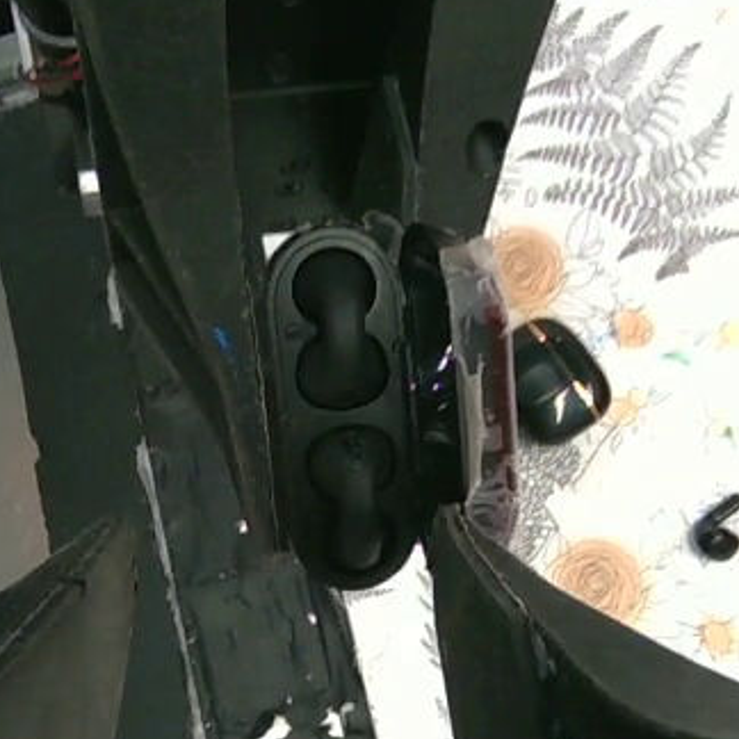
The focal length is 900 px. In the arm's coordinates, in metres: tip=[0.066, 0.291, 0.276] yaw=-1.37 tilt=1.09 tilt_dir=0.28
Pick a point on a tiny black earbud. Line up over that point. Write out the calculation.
Tiny black earbud: pixel (715, 539)
Where the gripper would land: (299, 541)
Offset right in the picture ≈ 0.141 m
Offset up in the picture ≈ 0.016 m
Picture right, in the arm's axes = (cos(yaw), sin(yaw)) = (cos(-1.37), sin(-1.37)) = (0.199, -0.980)
Picture up, in the arm's axes = (-sin(yaw), cos(yaw)) = (0.980, 0.199)
Move = offset right × picture right + offset up × picture up = 0.141 × (0.199, -0.980) + 0.016 × (0.980, 0.199) = (0.044, -0.135) m
Target = tip + move = (0.066, 0.291) + (0.044, -0.135) = (0.110, 0.156) m
Distance to move = √(0.044² + (-0.135)²) = 0.142 m
Lined up before the move (within 0.02 m)? 0.142 ≥ 0.02, so no
